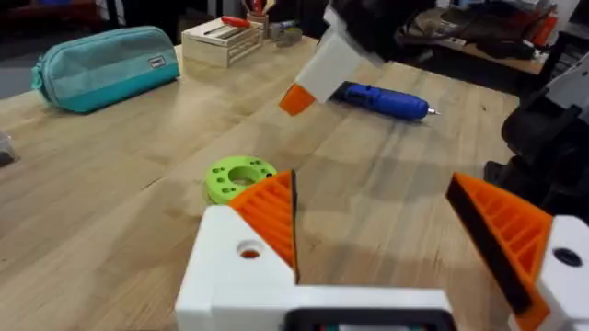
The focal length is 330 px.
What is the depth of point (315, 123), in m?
0.58
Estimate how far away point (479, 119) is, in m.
0.68
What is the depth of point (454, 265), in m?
0.37
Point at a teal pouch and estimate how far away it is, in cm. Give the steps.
Location: (105, 63)
Edges: (33, 89), (174, 50)
Size in pixels = √((174 - 33)² + (89 - 50)²) = 146 px
Real size ≈ 22.5 cm
Depth = focal length · real size / size in pixels = 330 · 22.5 / 146 = 50.9 cm
